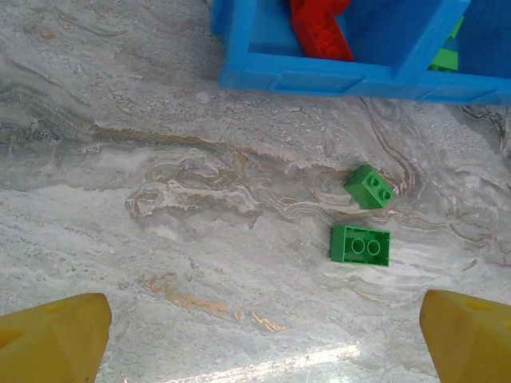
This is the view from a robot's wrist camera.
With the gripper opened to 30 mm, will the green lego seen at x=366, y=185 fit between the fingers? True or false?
false
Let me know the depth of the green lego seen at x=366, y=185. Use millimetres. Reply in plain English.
From the viewpoint of this photo, the green lego seen at x=366, y=185 is 271 mm away.
